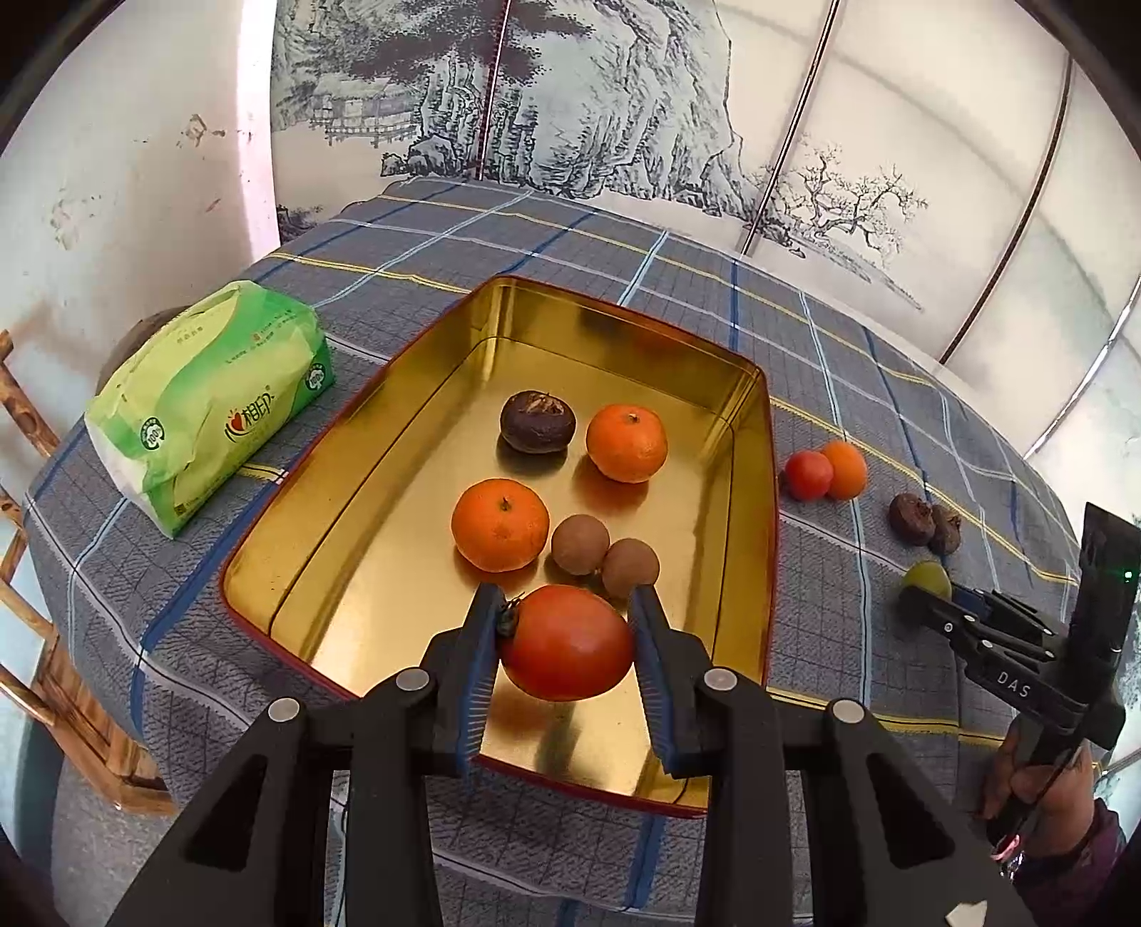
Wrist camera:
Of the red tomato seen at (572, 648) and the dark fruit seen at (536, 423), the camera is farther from the dark fruit.
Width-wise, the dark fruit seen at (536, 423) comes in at 38 millimeters.
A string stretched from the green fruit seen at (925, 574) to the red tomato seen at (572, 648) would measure 230 millimeters.
